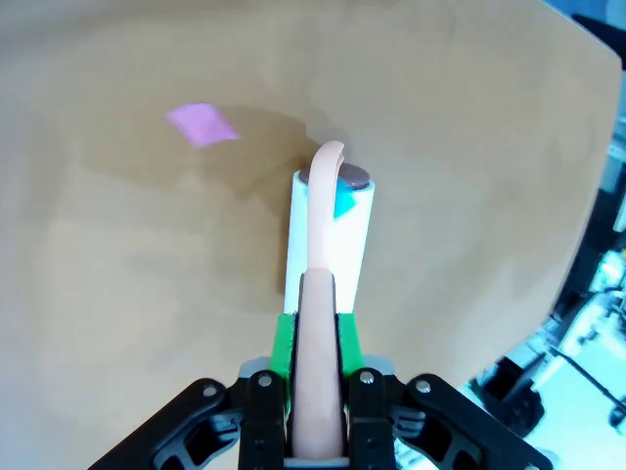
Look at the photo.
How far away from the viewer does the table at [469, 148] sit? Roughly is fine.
Approximately 11 inches.
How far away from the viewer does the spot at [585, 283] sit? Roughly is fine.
Approximately 50 inches.
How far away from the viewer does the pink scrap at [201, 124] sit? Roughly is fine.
Approximately 7 inches.
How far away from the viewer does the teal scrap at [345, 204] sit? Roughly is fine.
Approximately 7 inches.
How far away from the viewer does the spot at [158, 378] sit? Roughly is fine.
Approximately 9 inches.
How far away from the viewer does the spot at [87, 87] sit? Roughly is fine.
Approximately 5 inches.
